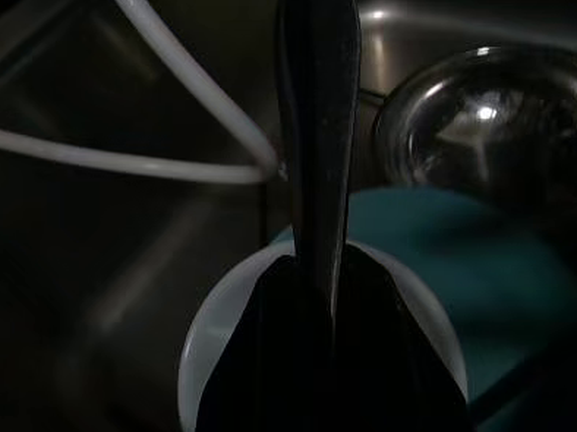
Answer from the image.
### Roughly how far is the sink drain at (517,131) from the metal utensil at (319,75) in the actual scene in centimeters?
34.0

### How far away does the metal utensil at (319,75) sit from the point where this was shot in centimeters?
10.1

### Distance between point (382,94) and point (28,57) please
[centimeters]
27.4

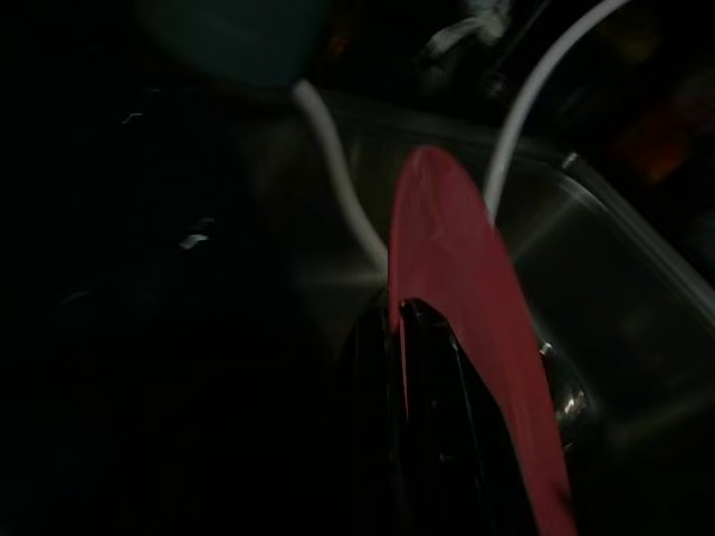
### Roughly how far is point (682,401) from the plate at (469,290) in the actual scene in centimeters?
44.8

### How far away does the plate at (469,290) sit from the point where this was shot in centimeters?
21.3

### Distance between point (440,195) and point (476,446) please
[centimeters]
13.7

